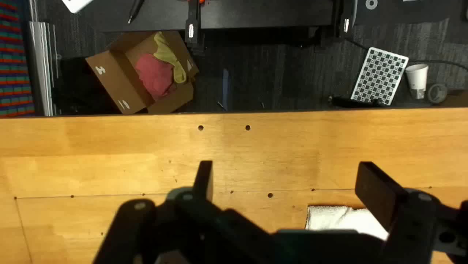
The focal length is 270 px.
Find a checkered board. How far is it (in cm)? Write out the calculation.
Position in the image: (384, 66)
Edge pixels: (371, 102), (389, 52)
Apparent size = √((389 - 371)² + (102 - 52)²) = 53 px
Real size ≈ 23.9 cm
Depth = focal length × real size / apparent size = 270 × 23.9 / 53 = 121.8 cm
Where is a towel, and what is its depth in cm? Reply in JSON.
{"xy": [327, 217], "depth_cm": 48.4}
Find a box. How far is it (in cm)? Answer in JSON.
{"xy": [112, 63], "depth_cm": 103.6}
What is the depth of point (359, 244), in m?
0.090
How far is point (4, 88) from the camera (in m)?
0.986
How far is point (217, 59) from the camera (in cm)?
124.9
